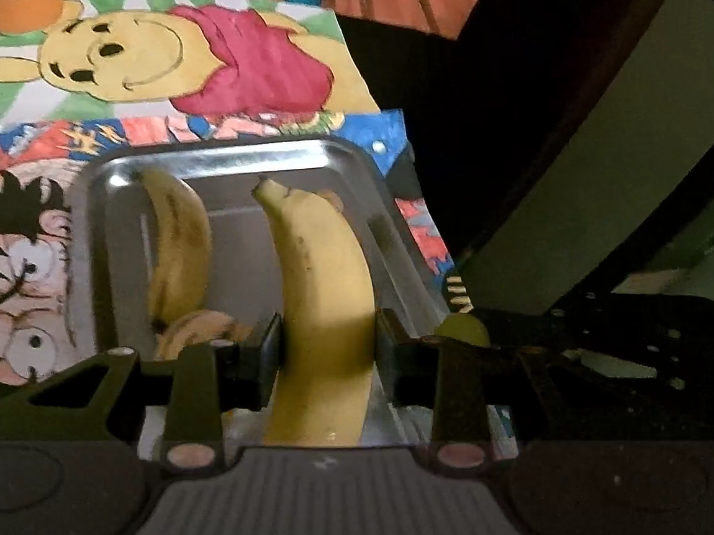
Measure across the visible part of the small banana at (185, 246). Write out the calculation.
Actual size ≈ 3.0 cm
Edge pixels: (155, 248), (211, 245)
Apparent size = sqrt((211 - 155)^2 + (248 - 245)^2) = 56 px
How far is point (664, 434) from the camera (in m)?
0.052
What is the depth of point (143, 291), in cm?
23.3
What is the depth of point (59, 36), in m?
0.359
